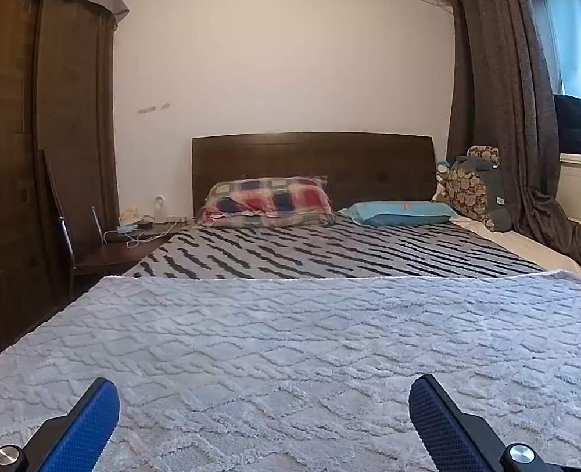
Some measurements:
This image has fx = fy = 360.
How far is it from the spot at pixel [420, 340] over to the spot at pixel [209, 162]? Answer in m.
=> Approx. 1.77 metres.
How far is it from the spot at pixel [459, 234] over to the spot at pixel [219, 176]? Answer in m.
=> Approx. 1.37 metres.
How far is it from the spot at pixel [13, 370] over to the spot at pixel [60, 139]? Answer in m.
=> Approx. 1.51 metres.
Say the depth of the spot at pixel [60, 139]. Answer in m.
=> Approx. 1.55 metres.
